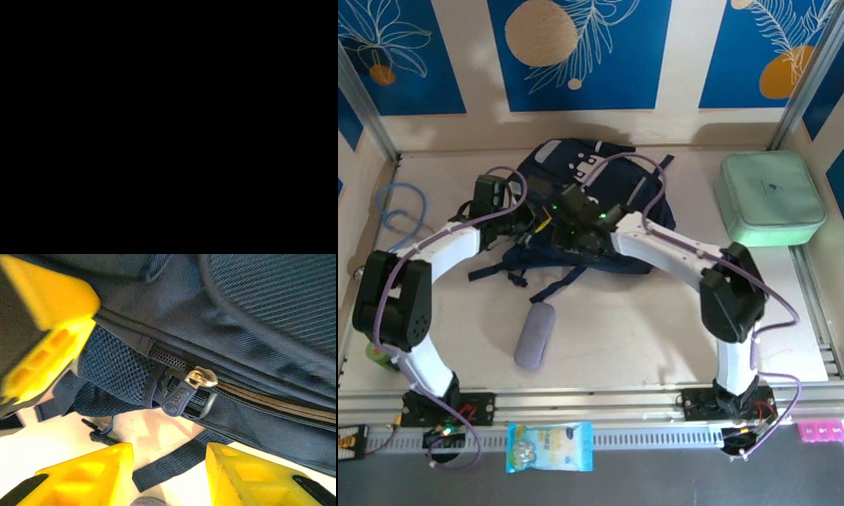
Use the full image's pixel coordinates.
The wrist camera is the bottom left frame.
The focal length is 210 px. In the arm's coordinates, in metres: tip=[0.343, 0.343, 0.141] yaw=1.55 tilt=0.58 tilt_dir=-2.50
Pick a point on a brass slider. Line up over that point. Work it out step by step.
Brass slider: at (202, 380)
Going straight down, the gripper lands at: (199, 425)
Error right in the picture ≈ 0.009 m
Error up in the picture ≈ 0.033 m
Picture right, in the arm's axes = (cos(yaw), sin(yaw)) = (cos(1.55), sin(1.55)) = (0.021, 1.000)
Picture up, in the arm's axes = (-sin(yaw), cos(yaw)) = (-1.000, 0.021)
Move = error right × picture right + error up × picture up = 0.009 × (0.021, 1.000) + 0.033 × (-1.000, 0.021) = (-0.033, 0.010) m
Target = tip + move = (0.343, 0.343) + (-0.033, 0.010) = (0.310, 0.353) m
Length of the move = √((-0.033)² + 0.010²) = 0.034 m
Lined up already (within 0.02 m)? 0.034 ≥ 0.02, so no
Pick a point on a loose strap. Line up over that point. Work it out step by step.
Loose strap: at (173, 464)
Going straight down, the gripper lands at: (199, 425)
Error right in the picture ≈ -0.044 m
Error up in the picture ≈ -0.060 m
Picture right, in the arm's axes = (cos(yaw), sin(yaw)) = (cos(1.55), sin(1.55)) = (0.021, 1.000)
Picture up, in the arm's axes = (-sin(yaw), cos(yaw)) = (-1.000, 0.021)
Move = error right × picture right + error up × picture up = -0.044 × (0.021, 1.000) + (-0.060) × (-1.000, 0.021) = (0.059, -0.045) m
Target = tip + move = (0.343, 0.343) + (0.059, -0.045) = (0.402, 0.298) m
Length of the move = √(0.059² + (-0.045)²) = 0.074 m
Lined up already (within 0.02 m)? 0.074 ≥ 0.02, so no
